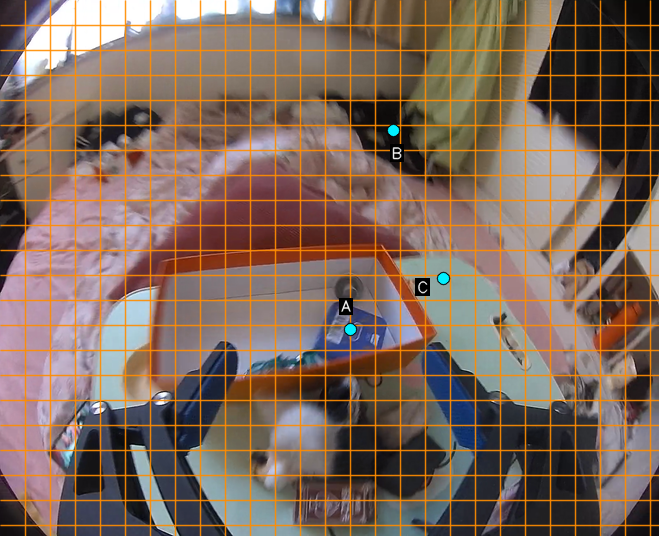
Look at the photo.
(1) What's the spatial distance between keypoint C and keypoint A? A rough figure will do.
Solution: Roughly 9 in.
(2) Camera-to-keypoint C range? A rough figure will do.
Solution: Roughly 16 in.
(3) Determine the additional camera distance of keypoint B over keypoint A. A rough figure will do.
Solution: Roughly 34 in.
